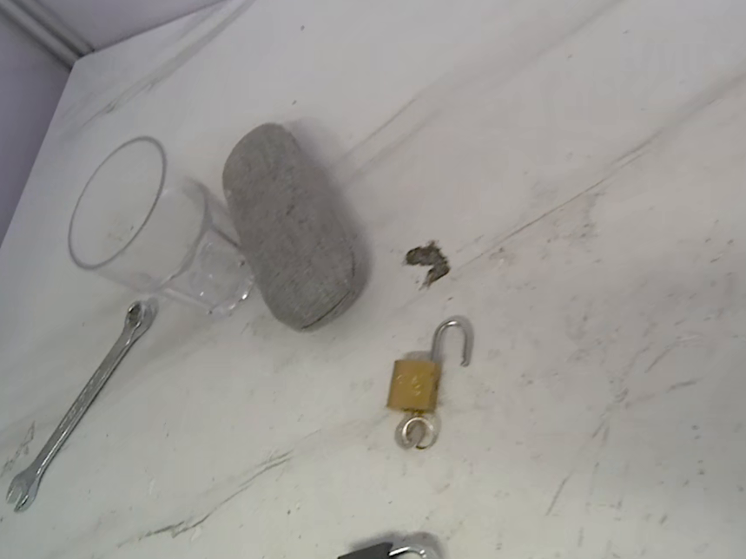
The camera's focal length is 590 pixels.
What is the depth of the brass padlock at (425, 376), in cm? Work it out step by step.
Actual size: about 6.8 cm
Edges: (397, 441), (452, 318)
Apparent size = sqrt((452 - 397)^2 + (441 - 318)^2) = 135 px
Distance = focal length * actual size / apparent size = 590 * 6.8 / 135 = 29.7 cm
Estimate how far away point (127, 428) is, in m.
0.414
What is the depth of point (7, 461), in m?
0.473
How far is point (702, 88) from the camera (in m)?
0.288
